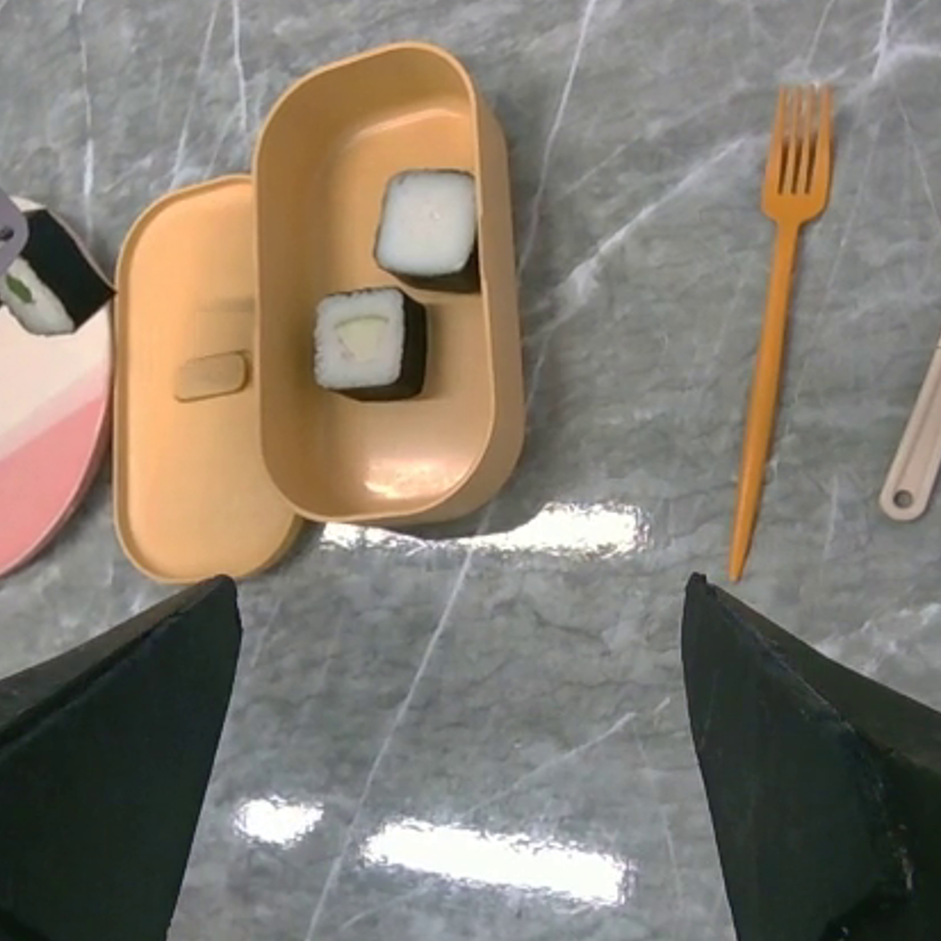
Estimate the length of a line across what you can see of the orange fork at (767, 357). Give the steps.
Real size ≈ 18.5 cm
Edges: (731, 577), (813, 85)
Apparent size = √((813 − 731)² + (577 − 85)²) = 499 px
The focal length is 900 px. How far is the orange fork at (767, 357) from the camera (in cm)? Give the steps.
Distance from the camera = focal length × real size / apparent size = 900 × 18.5 / 499 = 33.4 cm
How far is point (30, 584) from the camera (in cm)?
44.7
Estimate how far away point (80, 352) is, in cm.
44.2
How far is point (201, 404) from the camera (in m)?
0.412
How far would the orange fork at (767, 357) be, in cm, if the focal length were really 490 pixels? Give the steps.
Distance from the camera = focal length × real size / apparent size = 490 × 18.5 / 499 = 18.2 cm
